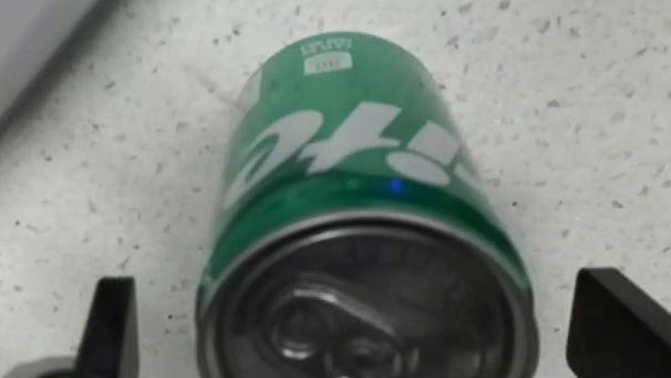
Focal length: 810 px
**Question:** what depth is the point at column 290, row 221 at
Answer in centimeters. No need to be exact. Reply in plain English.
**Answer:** The camera is separated from the point at column 290, row 221 by 13 cm.

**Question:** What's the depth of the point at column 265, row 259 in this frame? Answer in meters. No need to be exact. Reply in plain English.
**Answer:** From the lens, the point at column 265, row 259 is about 0.13 m away.

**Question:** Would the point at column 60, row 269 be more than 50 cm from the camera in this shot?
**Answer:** no

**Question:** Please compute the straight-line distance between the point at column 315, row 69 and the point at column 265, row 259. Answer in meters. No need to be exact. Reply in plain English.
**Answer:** Going straight from the point at column 315, row 69 to the point at column 265, row 259 covers 0.07 m.

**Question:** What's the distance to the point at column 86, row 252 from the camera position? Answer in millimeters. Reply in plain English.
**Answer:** Seen from the camera, the point at column 86, row 252 lies at a depth of 237 mm.

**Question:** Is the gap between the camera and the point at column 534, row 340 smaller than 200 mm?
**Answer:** yes

